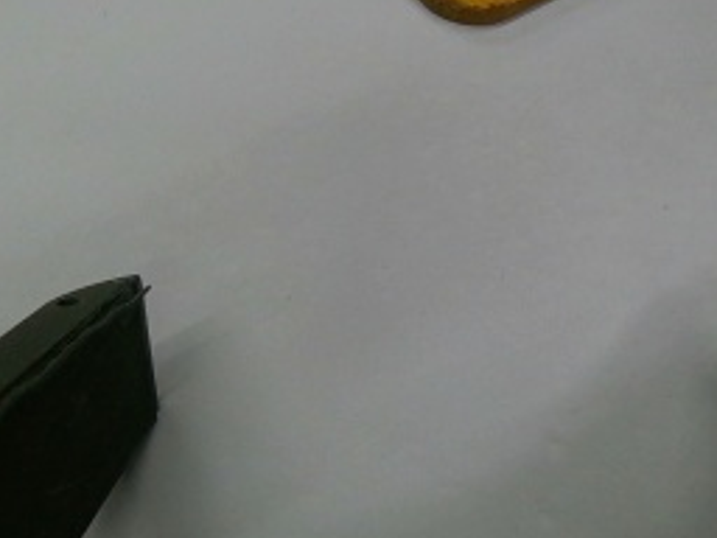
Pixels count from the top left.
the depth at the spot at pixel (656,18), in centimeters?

12.8

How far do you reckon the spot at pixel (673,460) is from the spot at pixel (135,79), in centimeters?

12.1

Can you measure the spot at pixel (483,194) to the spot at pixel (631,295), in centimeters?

3.1

